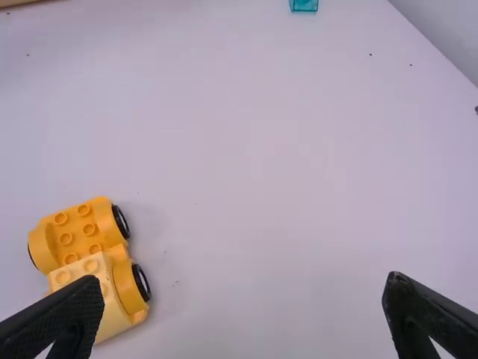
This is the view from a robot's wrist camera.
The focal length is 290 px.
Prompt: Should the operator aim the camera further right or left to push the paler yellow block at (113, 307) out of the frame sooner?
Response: right

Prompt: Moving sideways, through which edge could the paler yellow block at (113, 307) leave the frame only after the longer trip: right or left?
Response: right

